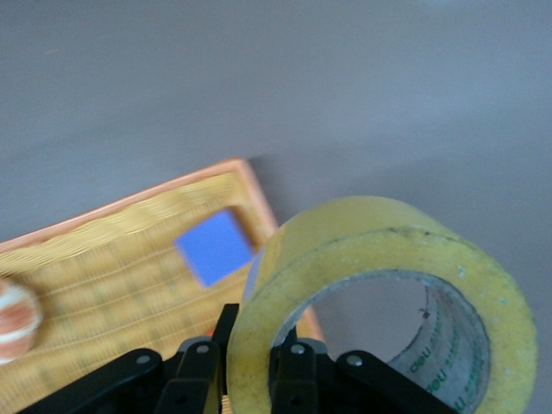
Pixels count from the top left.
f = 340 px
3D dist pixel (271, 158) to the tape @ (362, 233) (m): 0.31
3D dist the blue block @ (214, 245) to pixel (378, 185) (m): 0.22
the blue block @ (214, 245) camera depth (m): 0.34
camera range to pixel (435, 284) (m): 0.11
